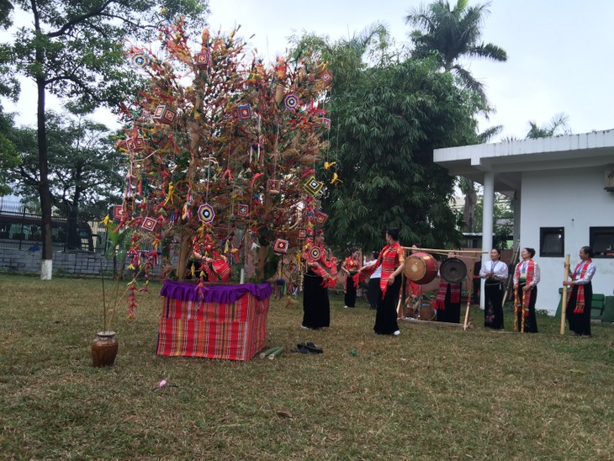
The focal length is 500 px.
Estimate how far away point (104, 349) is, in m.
4.82
